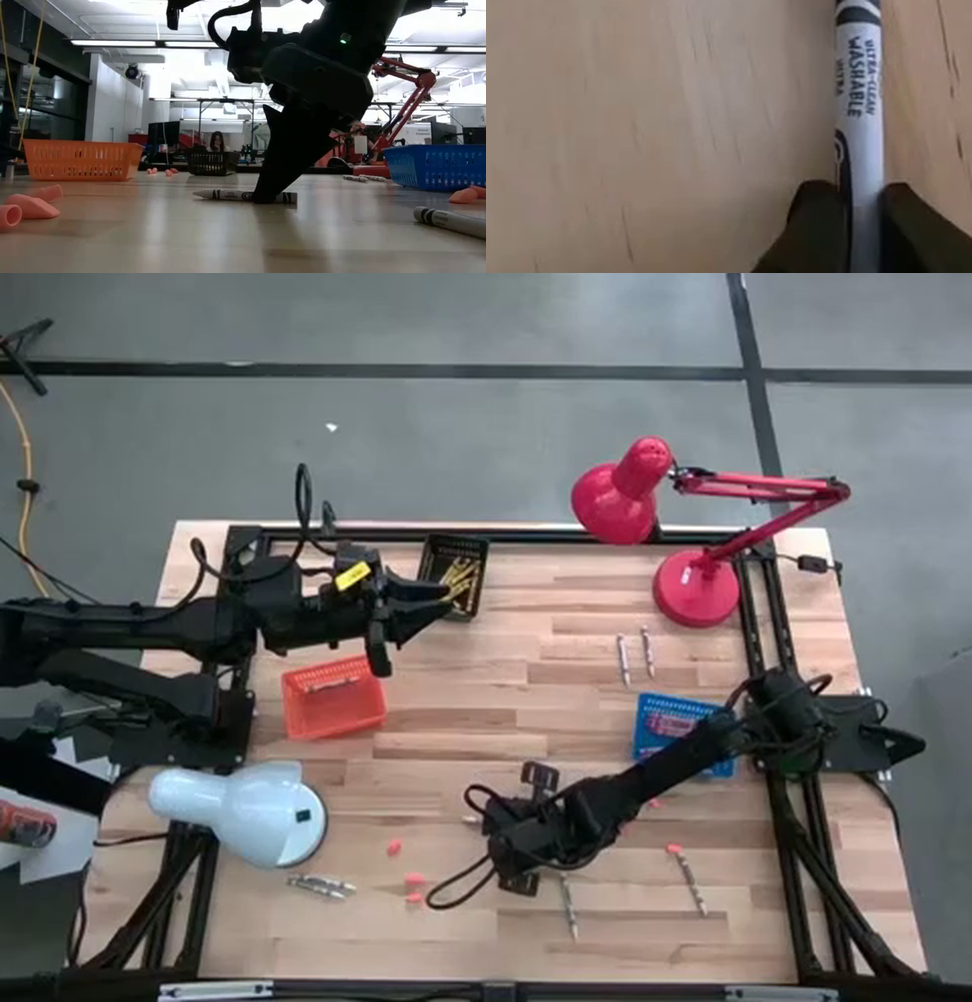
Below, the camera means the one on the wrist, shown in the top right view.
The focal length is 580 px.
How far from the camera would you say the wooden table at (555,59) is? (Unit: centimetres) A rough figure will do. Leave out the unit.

10

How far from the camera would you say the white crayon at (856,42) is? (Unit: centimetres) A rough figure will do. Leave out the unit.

10

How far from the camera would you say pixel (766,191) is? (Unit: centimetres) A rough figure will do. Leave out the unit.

10

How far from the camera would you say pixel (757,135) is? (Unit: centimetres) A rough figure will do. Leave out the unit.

10

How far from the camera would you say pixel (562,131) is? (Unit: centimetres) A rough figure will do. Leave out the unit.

10

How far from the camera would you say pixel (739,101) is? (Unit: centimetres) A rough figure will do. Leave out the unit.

10

